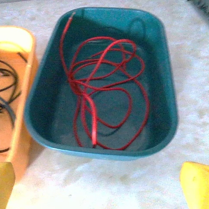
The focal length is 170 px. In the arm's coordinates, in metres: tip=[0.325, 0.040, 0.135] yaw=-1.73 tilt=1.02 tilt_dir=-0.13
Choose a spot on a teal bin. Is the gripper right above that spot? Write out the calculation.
Teal bin: pixel (162, 78)
Spot straight below the gripper: (102, 194)
Gap right in the image ≈ 0.082 m
Gap up in the image ≈ 0.131 m
Image right, in the arm's axes = (cos(yaw), sin(yaw)) = (cos(-1.73), sin(-1.73)) = (-0.159, -0.987)
Image up, in the arm's axes = (-sin(yaw), cos(yaw)) = (0.987, -0.159)
Move = gap right × image right + gap up × image up = 0.082 × (-0.159, -0.987) + 0.131 × (0.987, -0.159) = (0.116, -0.102) m
New position = tip + move = (0.325, 0.040) + (0.116, -0.102) = (0.441, -0.062) m
Distance to move = √(0.116² + (-0.102)²) = 0.154 m
Lined up (within 0.02 m)? 0.154 ≥ 0.02, so no
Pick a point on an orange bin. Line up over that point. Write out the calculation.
Orange bin: pixel (23, 43)
Spot straight below the gripper: (102, 194)
Gap right in the image ≈ -0.123 m
Gap up in the image ≈ 0.217 m
Image right, in the arm's axes = (cos(yaw), sin(yaw)) = (cos(-1.73), sin(-1.73)) = (-0.159, -0.987)
Image up, in the arm's axes = (-sin(yaw), cos(yaw)) = (0.987, -0.159)
Move = gap right × image right + gap up × image up = -0.123 × (-0.159, -0.987) + 0.217 × (0.987, -0.159) = (0.234, 0.087) m
New position = tip + move = (0.325, 0.040) + (0.234, 0.087) = (0.559, 0.127) m
Distance to move = √(0.234² + 0.087²) = 0.250 m
Lined up before the move (within 0.02 m)? 0.250 ≥ 0.02, so no
